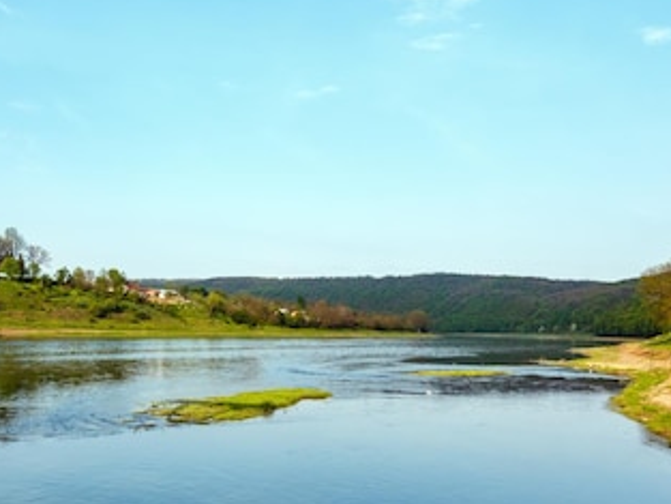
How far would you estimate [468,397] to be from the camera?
74105 mm

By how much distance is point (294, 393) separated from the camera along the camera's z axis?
7013 centimetres

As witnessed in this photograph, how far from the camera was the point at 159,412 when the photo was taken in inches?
2166

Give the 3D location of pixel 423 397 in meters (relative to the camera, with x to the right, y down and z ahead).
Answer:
(8.08, 13.93, 72.92)

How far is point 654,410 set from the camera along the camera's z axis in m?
60.2

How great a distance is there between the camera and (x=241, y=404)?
61150mm

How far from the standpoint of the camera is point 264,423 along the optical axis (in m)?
52.7

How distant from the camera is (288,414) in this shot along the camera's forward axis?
190ft

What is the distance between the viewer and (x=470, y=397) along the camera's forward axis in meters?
74.1

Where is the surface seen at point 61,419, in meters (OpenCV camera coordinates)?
(-19.24, 11.73, 51.10)

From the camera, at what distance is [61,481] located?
105 feet
